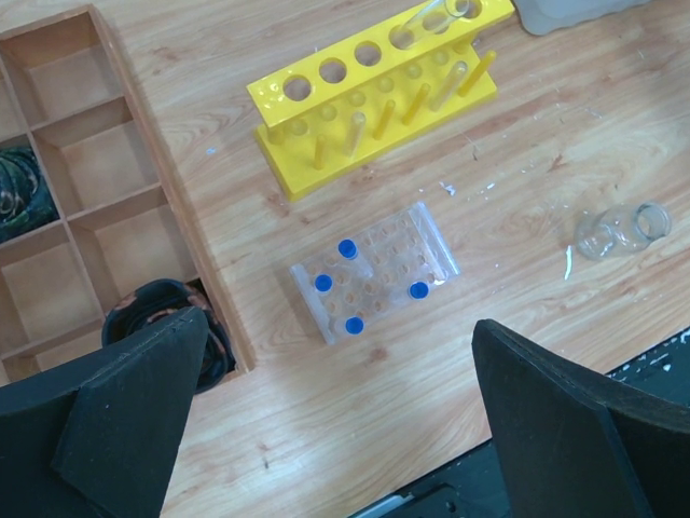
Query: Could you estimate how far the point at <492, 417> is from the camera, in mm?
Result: 130 millimeters
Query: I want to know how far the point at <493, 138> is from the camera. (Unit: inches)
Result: 18.4 inches
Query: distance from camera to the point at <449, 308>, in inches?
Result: 17.4 inches
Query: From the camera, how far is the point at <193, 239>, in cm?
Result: 38.9 centimeters
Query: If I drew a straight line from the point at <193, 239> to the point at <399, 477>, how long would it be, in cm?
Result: 27.8 centimeters
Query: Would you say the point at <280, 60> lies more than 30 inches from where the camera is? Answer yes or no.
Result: no
